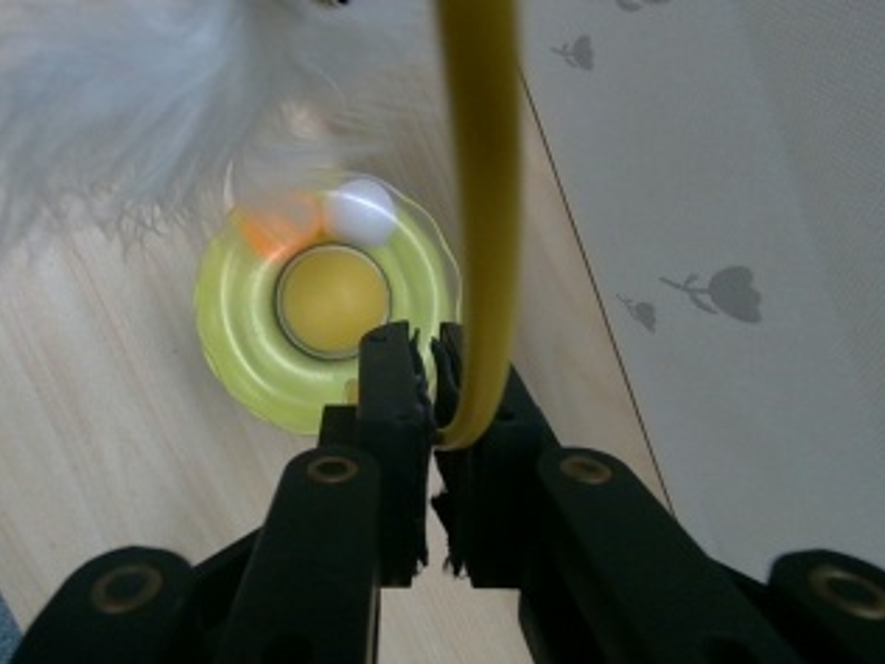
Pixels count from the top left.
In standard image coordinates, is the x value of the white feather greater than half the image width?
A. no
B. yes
A
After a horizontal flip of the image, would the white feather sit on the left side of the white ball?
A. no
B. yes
A
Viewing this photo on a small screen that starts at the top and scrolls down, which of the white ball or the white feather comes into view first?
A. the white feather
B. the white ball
A
